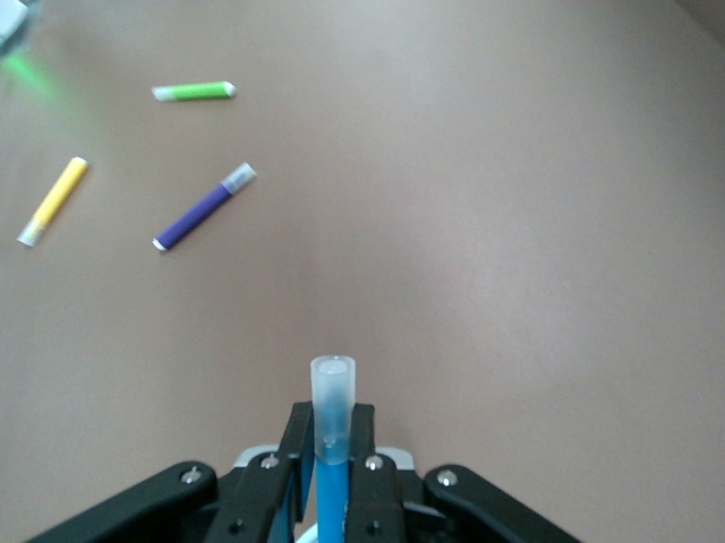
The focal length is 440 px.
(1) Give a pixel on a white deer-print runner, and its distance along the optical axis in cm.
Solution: not in frame
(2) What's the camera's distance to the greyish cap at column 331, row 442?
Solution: 15.2 cm
